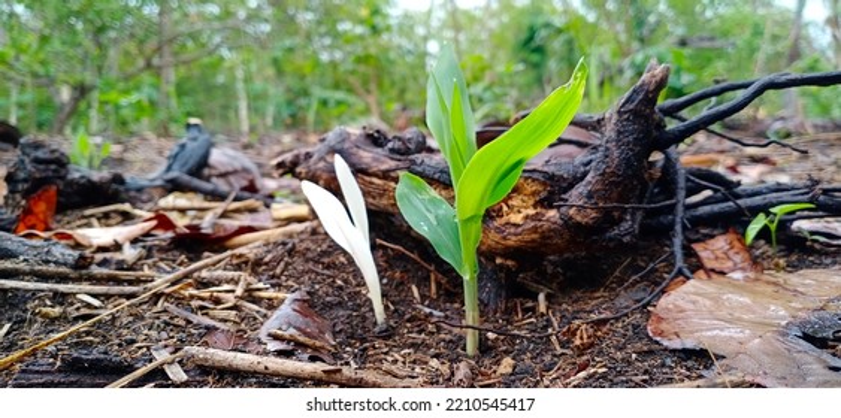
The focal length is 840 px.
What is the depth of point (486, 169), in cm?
46.3
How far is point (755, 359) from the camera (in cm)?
46.6
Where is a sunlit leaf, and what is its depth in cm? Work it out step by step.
Pixel: (516, 151)
Endpoints: (457, 214), (586, 67)
Apparent size = sqrt((586 - 457)^2 + (214 - 67)^2) = 196 px
Real size: about 10.7 cm
Depth = focal length * real size / apparent size = 840 * 10.7 / 196 = 45.9 cm
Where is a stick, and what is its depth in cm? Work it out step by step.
Pixel: (295, 367)
Endpoints: (184, 353), (420, 385)
Apparent size = sqrt((420 - 184)^2 + (385 - 353)^2) = 238 px
Real size: about 13.7 cm
Depth = focal length * real size / apparent size = 840 * 13.7 / 238 = 48.4 cm
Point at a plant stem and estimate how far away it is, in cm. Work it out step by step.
Pixel: (472, 312)
Endpoints: (471, 272), (472, 356)
Apparent size = sqrt((472 - 471)^2 + (356 - 272)^2) = 84 px
Real size: about 5.1 cm
Depth = focal length * real size / apparent size = 840 * 5.1 / 84 = 51.0 cm
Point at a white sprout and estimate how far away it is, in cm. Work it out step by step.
Pixel: (348, 229)
Endpoints: (333, 157), (386, 326)
Apparent size = sqrt((386 - 333)^2 + (326 - 157)^2) = 177 px
Real size: about 11.2 cm
Depth = focal length * real size / apparent size = 840 * 11.2 / 177 = 53.2 cm
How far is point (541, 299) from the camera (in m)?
0.576
